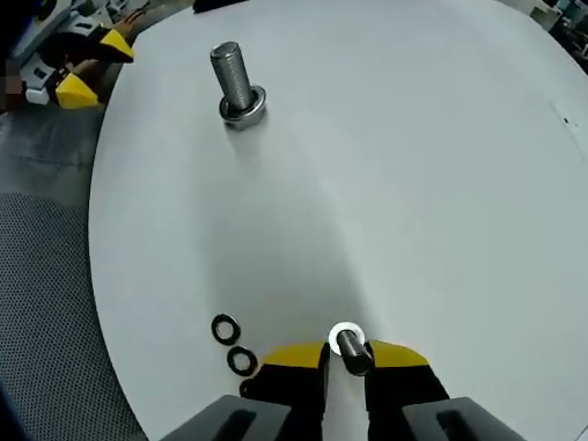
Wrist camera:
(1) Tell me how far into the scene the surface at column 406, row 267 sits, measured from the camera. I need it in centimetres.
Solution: Maybe 13.4 cm.
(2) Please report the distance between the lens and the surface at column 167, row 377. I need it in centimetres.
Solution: Approximately 12.9 cm.
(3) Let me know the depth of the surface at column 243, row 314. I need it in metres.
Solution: Somewhere near 0.137 m.
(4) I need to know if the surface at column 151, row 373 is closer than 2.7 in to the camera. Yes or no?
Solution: no
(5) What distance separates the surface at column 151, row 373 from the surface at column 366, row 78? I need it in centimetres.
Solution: Looks like 29.5 cm.
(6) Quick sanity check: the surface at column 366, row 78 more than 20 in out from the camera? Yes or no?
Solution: no
